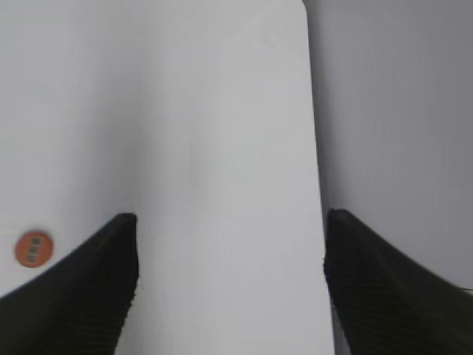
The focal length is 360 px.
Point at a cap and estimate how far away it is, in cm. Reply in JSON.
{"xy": [33, 249], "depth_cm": 30.3}
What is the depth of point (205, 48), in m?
0.390
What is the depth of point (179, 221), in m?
0.354
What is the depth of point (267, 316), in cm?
37.4
